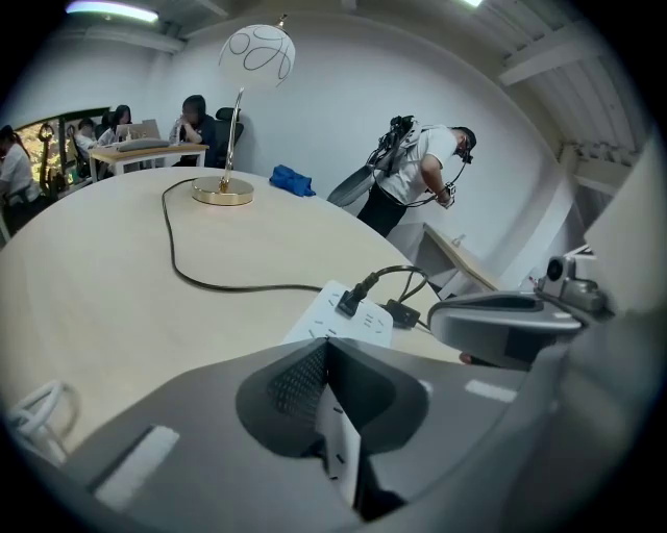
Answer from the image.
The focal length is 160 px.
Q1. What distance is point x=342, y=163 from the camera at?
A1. 130.7 cm or so.

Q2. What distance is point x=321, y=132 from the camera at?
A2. 117.5 cm or so.

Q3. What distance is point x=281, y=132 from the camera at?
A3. 120.3 cm or so.

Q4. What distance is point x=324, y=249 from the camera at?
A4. 27.4 cm or so.

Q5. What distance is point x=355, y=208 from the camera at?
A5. 150.7 cm or so.

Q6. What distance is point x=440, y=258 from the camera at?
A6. 150.8 cm or so.

